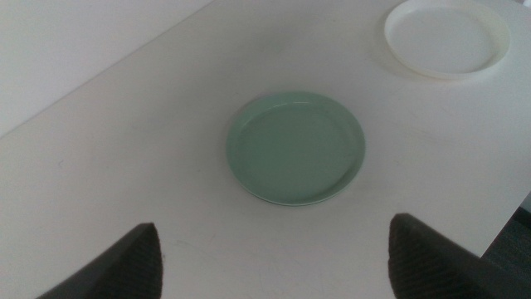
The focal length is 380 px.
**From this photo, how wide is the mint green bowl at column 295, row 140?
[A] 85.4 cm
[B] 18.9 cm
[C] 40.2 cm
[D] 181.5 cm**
B

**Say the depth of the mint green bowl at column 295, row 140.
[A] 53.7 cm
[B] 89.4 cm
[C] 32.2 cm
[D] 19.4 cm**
A

